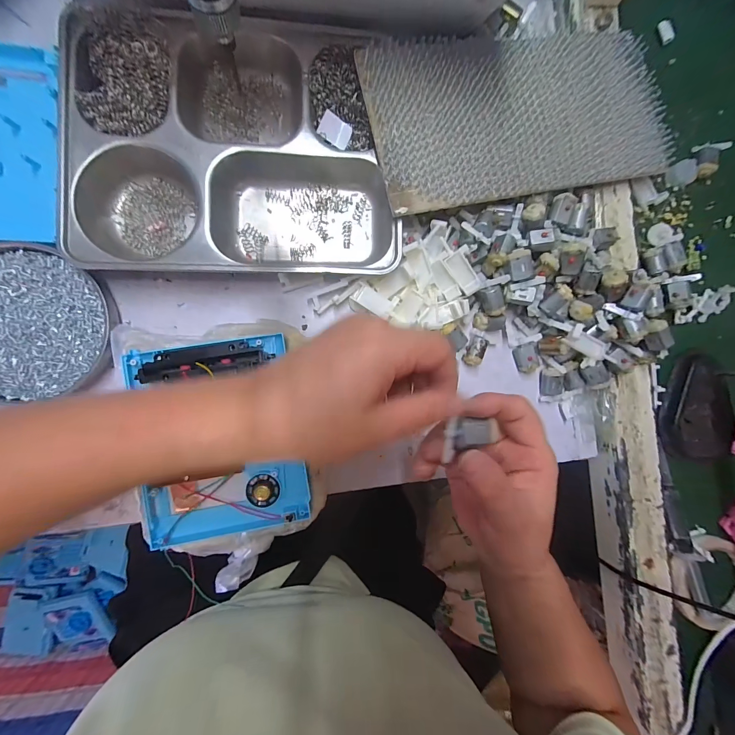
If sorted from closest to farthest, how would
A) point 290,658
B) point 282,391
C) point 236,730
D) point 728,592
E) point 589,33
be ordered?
1. point 282,391
2. point 236,730
3. point 290,658
4. point 589,33
5. point 728,592

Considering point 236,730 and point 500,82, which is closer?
point 236,730

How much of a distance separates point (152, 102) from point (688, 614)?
0.724 meters

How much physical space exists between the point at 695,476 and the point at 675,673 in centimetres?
20.7

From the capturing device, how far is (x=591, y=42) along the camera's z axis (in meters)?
0.324

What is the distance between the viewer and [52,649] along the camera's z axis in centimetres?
84.3

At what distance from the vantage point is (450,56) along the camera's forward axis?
29.0 cm

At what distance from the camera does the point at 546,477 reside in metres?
0.213

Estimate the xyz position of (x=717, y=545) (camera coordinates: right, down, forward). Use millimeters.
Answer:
(382, 194, 356)

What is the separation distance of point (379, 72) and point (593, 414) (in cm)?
38.7

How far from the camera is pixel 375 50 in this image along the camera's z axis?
27.8cm

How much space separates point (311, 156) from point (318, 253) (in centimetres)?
8.6

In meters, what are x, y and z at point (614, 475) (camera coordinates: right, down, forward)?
(0.265, 0.115, 0.350)

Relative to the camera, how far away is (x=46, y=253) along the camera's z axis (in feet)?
0.927

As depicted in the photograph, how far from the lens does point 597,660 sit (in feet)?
0.928

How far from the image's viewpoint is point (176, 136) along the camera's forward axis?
279mm

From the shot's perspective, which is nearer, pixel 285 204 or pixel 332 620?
pixel 332 620

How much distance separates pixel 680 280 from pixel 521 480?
0.309 metres

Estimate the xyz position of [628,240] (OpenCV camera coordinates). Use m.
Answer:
(0.273, -0.133, 0.341)

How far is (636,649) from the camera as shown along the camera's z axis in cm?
34.7

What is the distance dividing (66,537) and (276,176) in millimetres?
1086

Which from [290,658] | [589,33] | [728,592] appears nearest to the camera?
[290,658]

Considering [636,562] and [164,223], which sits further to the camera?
[636,562]
